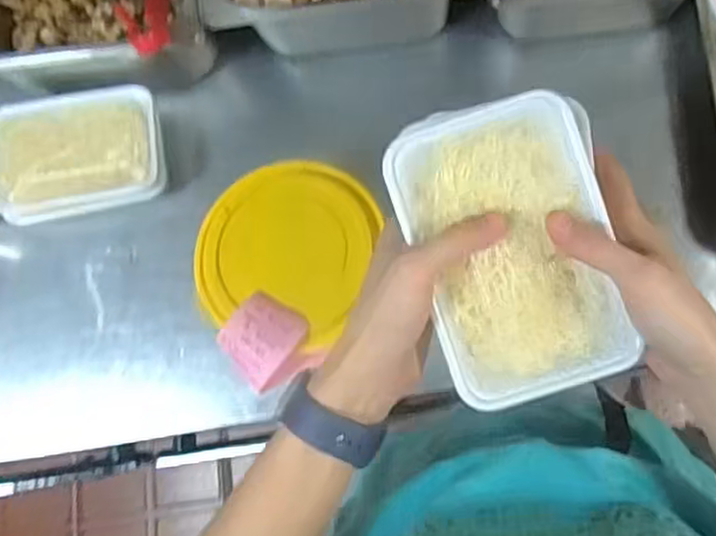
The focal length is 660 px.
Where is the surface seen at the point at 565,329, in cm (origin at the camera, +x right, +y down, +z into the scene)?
(12.3, 3.6, 37.7)

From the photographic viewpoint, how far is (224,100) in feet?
2.594

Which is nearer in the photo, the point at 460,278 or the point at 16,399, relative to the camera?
the point at 460,278

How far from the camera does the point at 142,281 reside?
0.750 m

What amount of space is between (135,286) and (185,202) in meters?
0.101

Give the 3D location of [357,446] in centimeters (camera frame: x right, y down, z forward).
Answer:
(0.3, 9.6, 38.0)

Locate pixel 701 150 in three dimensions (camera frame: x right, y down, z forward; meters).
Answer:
(0.408, -0.139, 0.718)

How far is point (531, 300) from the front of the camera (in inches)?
14.92

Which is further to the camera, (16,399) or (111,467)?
(111,467)

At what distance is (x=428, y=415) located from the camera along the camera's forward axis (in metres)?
0.611

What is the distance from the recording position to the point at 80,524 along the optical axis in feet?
5.218

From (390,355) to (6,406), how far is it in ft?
1.734

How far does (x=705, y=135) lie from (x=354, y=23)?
16.77 inches

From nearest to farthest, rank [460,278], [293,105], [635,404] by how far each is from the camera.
[460,278] < [635,404] < [293,105]

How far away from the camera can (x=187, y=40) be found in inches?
25.25

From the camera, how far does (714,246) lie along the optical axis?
698mm

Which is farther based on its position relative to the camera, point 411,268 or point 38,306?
point 38,306

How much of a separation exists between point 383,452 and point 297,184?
241mm

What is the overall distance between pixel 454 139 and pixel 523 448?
0.645ft

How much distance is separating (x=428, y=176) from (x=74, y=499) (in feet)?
4.778

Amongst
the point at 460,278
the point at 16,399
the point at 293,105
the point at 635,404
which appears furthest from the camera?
the point at 293,105

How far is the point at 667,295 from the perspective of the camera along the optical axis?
1.080 feet

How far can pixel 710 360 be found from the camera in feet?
1.092
